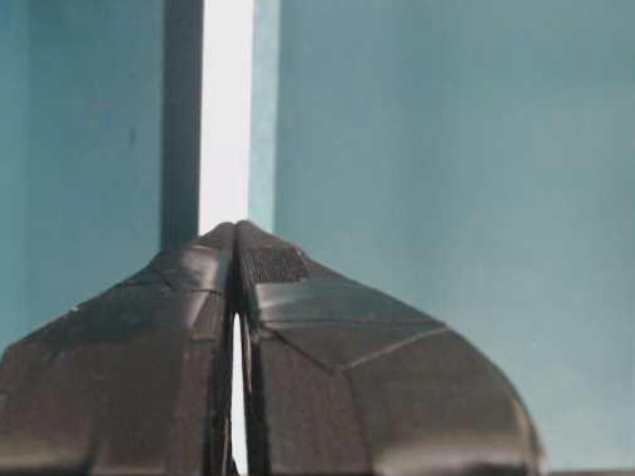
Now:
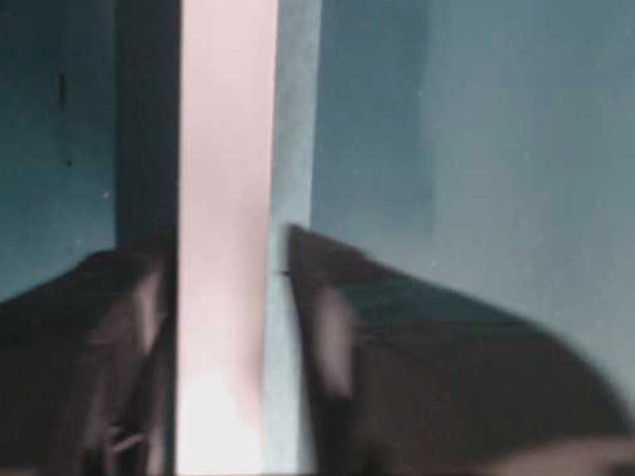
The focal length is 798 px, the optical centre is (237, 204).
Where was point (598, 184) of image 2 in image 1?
[439, 187]
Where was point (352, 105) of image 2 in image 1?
[295, 142]
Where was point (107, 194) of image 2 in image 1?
[155, 193]
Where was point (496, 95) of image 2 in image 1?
[376, 136]
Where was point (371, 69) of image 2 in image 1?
[305, 121]
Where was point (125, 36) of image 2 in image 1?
[167, 103]
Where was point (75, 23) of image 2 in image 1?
[140, 96]
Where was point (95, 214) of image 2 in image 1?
[148, 204]
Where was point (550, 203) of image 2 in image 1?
[412, 199]
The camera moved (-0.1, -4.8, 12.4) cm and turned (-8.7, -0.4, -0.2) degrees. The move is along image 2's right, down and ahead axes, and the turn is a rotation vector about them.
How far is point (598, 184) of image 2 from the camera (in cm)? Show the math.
Same point in image 1: (439, 187)
Lens distortion: small
Corrected for the turn = (439, 187) rotated by (8.7, 0.4, 0.2) degrees = (448, 65)
Disparity in x = 448 - 598 = -150 px
Pixels from centre = 448 - 237 = 211 px
Depth = (focal length * move right - pixels from centre * move ahead) / disparity = (798 * (-0.1) - 211 * 12.4) / (-150) = (-79.8 - 2616.4) / (-150) = -2696.2 / (-150) = 18.0 cm
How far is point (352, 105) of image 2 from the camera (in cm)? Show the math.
Same point in image 1: (295, 142)
Lens distortion: small
Corrected for the turn = (295, 142) rotated by (8.7, 0.4, 0.2) degrees = (302, 18)
Disparity in y = 18 - 105 = -87 px
Pixels from centre = 18 - 204 = -186 px
Depth = (focal length * move down - pixels from centre * move ahead) / disparity = (798 * (-4.8) - (-186) * 12.4) / (-87) = (-3830.4 - (-2306.4)) / (-87) = -1524 / (-87) = 17.5 cm
